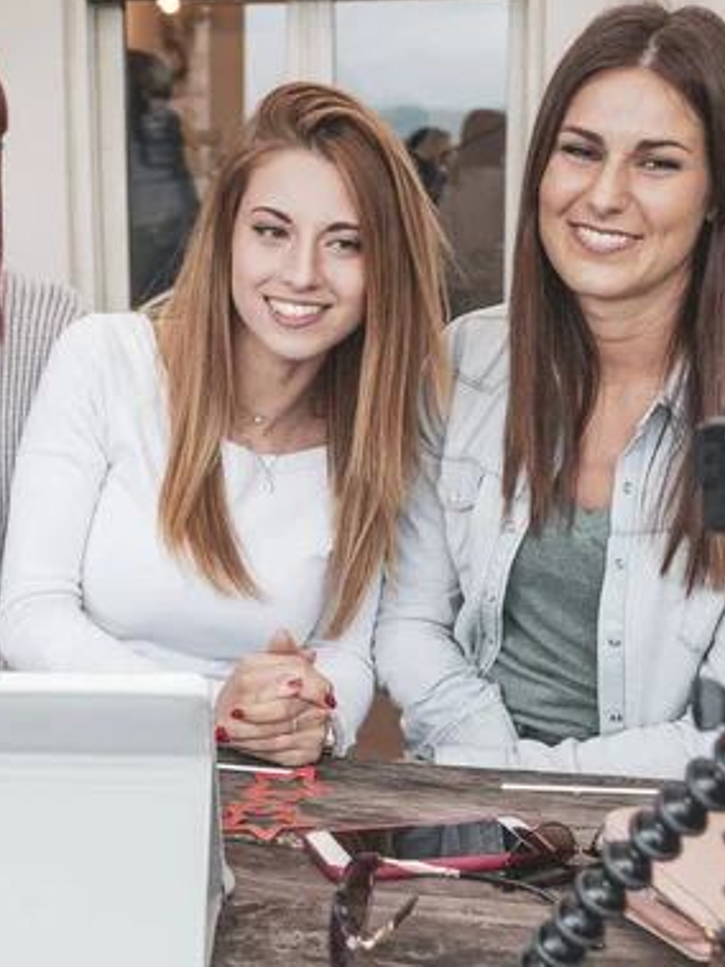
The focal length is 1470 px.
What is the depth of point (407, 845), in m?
1.125
